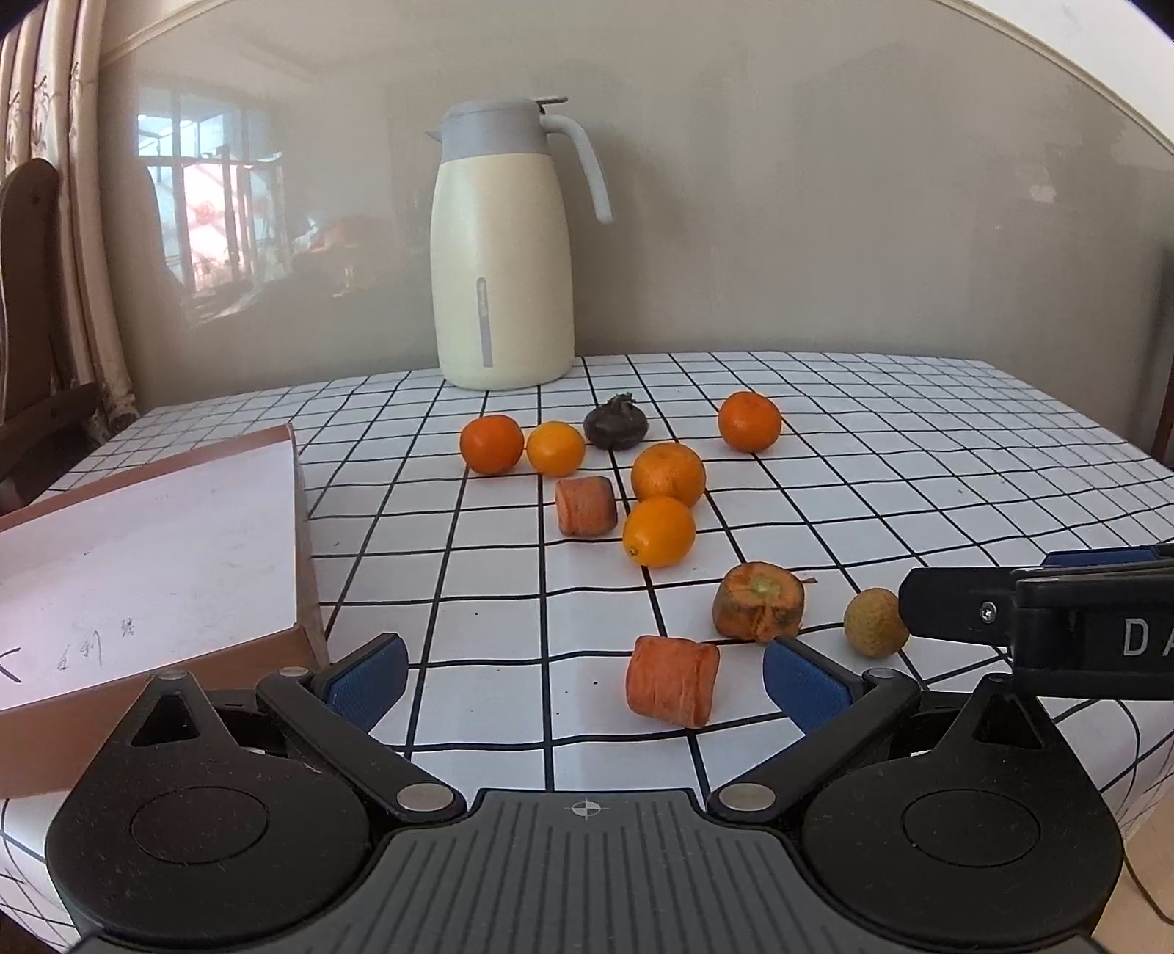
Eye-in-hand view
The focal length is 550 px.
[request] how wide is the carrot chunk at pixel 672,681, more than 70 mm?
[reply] No.
